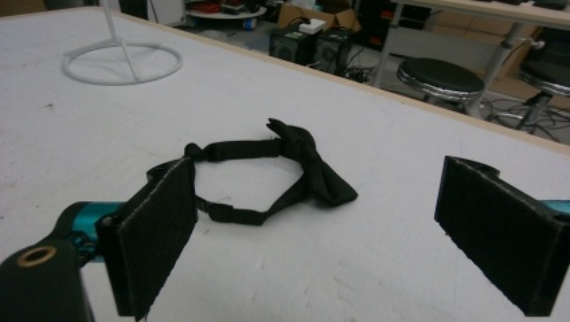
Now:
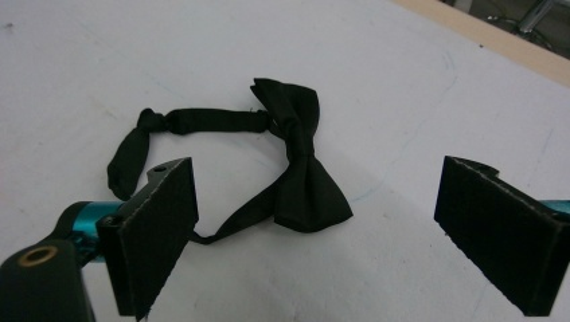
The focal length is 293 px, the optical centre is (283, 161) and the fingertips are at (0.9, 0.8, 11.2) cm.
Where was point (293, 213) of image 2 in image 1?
[320, 191]
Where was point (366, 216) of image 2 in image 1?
[365, 198]
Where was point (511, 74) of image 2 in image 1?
[427, 116]
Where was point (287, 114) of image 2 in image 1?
[296, 137]
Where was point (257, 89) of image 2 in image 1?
[272, 125]
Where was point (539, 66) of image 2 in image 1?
[442, 113]
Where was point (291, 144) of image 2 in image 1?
[303, 156]
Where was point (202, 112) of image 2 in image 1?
[232, 143]
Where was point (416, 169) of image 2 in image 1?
[389, 169]
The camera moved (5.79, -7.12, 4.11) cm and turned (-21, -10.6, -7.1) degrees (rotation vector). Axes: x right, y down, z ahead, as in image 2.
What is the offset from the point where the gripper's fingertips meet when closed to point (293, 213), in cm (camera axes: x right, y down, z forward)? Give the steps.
Same point in image 1: (320, 191)
Lens distortion: small
Corrected for the turn = (320, 191) rotated by (21, 10.6, 7.1) degrees = (382, 89)
Shift in y = 89 - 213 = -124 px
Pixels from centre = 89 - 161 = -72 px
Depth = (focal length * move down - pixels from centre * move ahead) / shift = (293 * (-7.12) - (-72) * 4.11) / (-124) = (-2086.16 - (-295.92)) / (-124) = -1790.24 / (-124) = 14.4 cm
Right of the camera = (x - centre x) * depth / focal length = (293 - 283) * 14.4 / 293 = 0.5 cm
Down from the camera = (y - centre y) * depth / focal length = (213 - 161) * 14.4 / 293 = 2.6 cm
Offset = (right, down, depth) - fingertips = (0.5, 2.6, 14.4) - (0.9, 0.8, 11.2) = (-0.4, 1.8, 3.2) cm
Would the fingertips close on that exact spot? no
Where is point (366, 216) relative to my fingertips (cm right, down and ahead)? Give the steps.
Same point in image 1: (365, 198)
Lens distortion: small
Corrected for the turn = (365, 198) rotated by (21, 10.6, 7.1) degrees = (431, 102)
Shift in y = 102 - 216 = -114 px
Pixels from centre = 102 - 161 = -59 px
Depth = (focal length * move down - pixels from centre * move ahead) / shift = (293 * (-7.12) - (-59) * 4.11) / (-114) = (-2086.16 - (-242.49)) / (-114) = -1843.67 / (-114) = 16.2 cm
Right of the camera = (x - centre x) * depth / focal length = (366 - 283) * 16.2 / 293 = 4.6 cm
Down from the camera = (y - centre y) * depth / focal length = (216 - 161) * 16.2 / 293 = 3.0 cm
Offset = (right, down, depth) - fingertips = (4.6, 3.0, 16.2) - (0.9, 0.8, 11.2) = (3.7, 2.2, 5.0) cm
Would the fingertips close on that exact spot? no
